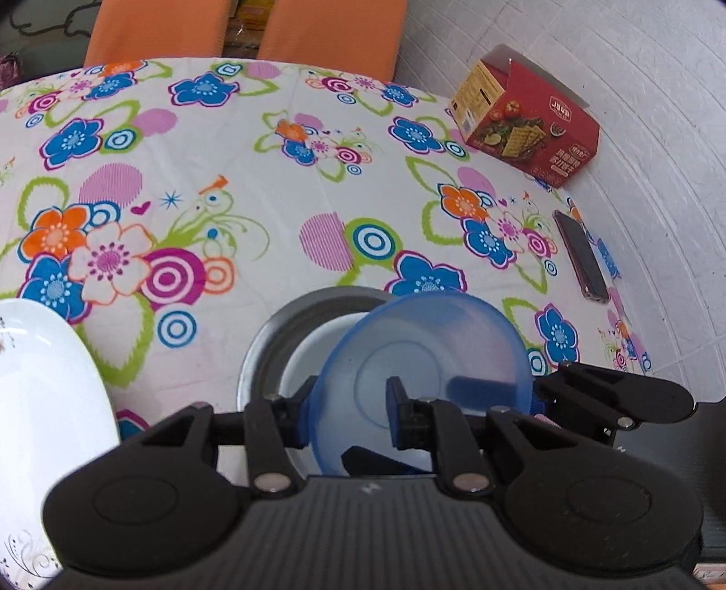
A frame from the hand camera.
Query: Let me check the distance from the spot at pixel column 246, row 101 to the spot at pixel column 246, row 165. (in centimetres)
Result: 11.5 cm
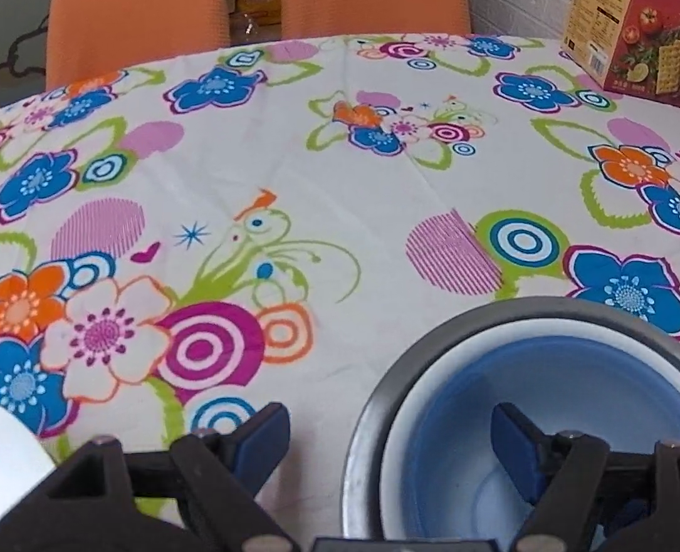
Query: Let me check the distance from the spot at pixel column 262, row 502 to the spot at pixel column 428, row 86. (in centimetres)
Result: 33.4 cm
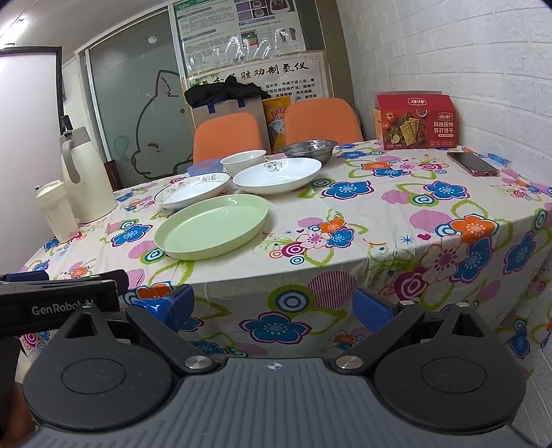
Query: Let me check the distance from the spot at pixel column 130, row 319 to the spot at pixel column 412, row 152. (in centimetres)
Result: 68.2 cm
